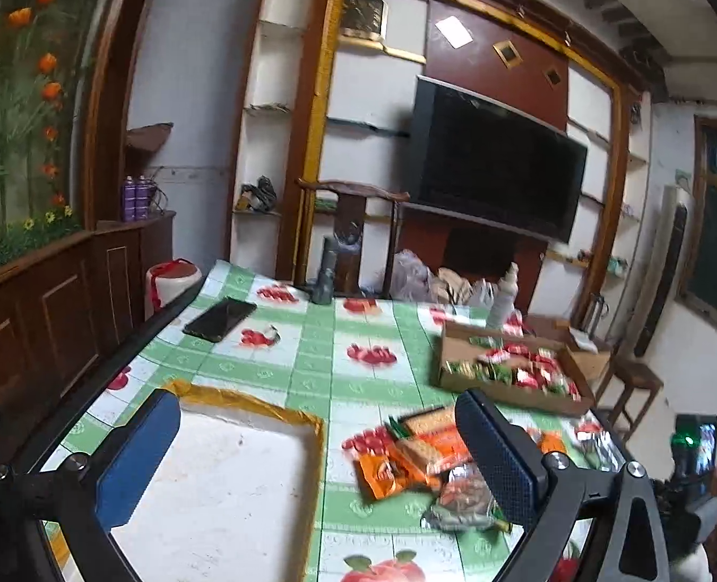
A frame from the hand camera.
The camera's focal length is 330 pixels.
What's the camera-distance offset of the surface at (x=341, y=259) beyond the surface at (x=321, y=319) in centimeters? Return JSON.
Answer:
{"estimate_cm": 65}
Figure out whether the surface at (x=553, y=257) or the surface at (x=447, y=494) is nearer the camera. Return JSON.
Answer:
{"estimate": "surface at (x=447, y=494)"}
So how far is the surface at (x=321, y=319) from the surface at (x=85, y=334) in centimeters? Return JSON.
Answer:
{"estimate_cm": 115}
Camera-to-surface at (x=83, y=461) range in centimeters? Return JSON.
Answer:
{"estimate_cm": 5}
